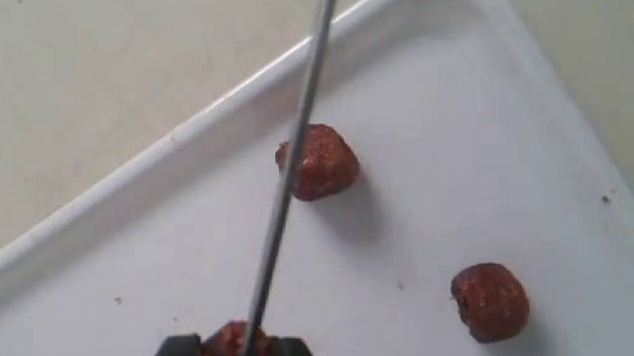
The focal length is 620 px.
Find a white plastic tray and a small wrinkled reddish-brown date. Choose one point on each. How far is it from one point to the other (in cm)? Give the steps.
White plastic tray: at (485, 166), depth ≈ 21.0 cm
Small wrinkled reddish-brown date: at (489, 294), depth ≈ 19.7 cm
Gap across the image ≈ 4.2 cm
Depth gap = 21.0 - 19.7 = 1.3 cm
Straight-line distance = sqrt(gap across the image^2 + depth gap^2) = sqrt(4.2^2 + 1.3^2) = 4.4 cm
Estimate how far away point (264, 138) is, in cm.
22.6
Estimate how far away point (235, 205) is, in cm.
23.1
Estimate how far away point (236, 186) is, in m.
0.231
